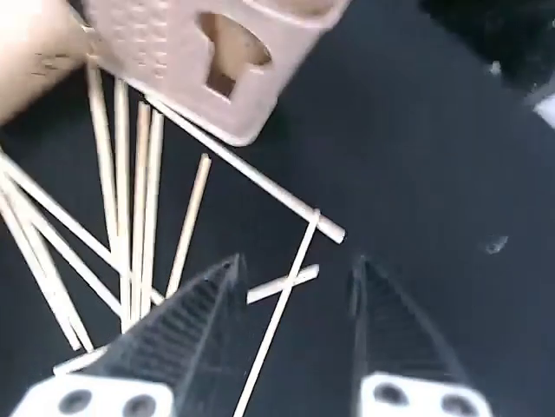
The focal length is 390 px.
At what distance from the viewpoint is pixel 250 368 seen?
0.286 metres

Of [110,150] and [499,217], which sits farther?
[499,217]

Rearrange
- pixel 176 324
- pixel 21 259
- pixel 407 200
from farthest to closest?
pixel 407 200, pixel 21 259, pixel 176 324

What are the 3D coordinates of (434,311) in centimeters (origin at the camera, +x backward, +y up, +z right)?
(-33.5, -9.2, 13.8)

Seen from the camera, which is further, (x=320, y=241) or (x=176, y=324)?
(x=320, y=241)

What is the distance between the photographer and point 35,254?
26.4 centimetres

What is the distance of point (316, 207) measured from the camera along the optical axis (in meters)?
0.325

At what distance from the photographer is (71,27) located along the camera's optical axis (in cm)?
24.5

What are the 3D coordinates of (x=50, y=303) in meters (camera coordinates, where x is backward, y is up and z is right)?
(-0.261, -0.066, -0.146)

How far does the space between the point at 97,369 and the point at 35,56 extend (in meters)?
0.229

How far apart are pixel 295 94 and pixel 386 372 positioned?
28.8 cm

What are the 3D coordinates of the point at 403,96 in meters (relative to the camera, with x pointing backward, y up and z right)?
(-0.369, 0.099, 0.123)

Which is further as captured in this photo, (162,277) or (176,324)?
(162,277)

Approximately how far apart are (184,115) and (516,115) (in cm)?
32.9

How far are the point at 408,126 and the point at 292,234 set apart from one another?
0.153 metres

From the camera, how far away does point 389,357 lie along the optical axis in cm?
8.6

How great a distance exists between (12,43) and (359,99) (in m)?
0.263

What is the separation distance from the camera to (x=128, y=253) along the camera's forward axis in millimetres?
278

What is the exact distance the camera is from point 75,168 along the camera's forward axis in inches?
11.03

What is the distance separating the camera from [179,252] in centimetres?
28.7

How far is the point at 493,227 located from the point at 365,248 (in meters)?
0.134

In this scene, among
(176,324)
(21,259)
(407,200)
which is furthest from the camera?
(407,200)

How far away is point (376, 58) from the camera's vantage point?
1.211 ft
